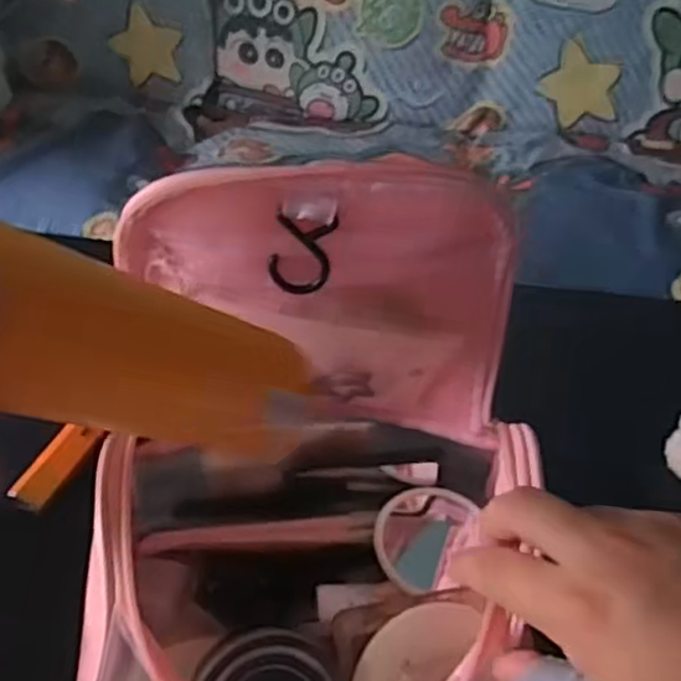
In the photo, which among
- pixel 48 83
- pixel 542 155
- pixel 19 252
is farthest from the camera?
pixel 48 83

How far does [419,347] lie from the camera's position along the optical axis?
1.368 feet

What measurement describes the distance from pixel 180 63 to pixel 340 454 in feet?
4.708

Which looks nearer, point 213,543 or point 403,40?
point 213,543

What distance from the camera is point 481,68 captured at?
1.636 metres

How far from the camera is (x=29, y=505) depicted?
1.689 ft

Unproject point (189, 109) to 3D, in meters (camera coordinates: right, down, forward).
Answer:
(-0.332, -0.506, 1.705)

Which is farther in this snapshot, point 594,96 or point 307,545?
point 594,96

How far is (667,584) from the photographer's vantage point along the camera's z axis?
0.274m

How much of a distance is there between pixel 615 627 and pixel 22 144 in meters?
1.436

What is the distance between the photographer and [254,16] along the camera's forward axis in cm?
158.7

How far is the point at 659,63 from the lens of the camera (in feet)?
5.113

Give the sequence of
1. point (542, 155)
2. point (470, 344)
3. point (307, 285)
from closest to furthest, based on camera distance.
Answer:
1. point (307, 285)
2. point (470, 344)
3. point (542, 155)

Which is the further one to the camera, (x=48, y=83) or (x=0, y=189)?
(x=48, y=83)

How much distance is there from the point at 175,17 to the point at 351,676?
154.5 cm

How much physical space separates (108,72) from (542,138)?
936mm

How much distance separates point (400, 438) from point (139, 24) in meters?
1.478

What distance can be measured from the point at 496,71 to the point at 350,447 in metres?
1.369

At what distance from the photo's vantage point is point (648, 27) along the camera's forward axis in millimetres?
1527

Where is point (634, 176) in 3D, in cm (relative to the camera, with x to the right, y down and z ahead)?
(53.9, -30.2, 147.4)

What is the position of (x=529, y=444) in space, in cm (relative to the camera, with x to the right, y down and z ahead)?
(8.8, 4.8, 38.0)

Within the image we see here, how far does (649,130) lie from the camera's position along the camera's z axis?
161.5cm

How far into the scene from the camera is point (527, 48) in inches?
62.25
